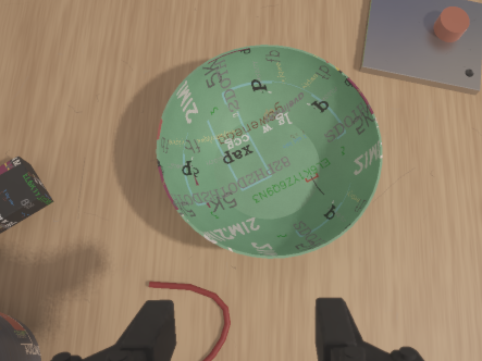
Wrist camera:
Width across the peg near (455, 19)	25mm
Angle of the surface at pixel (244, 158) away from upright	90 deg
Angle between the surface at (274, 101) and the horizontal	45 deg
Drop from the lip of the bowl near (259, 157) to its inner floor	48mm
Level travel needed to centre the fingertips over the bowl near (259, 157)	109mm
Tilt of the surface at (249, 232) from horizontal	47 deg
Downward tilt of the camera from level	74 deg
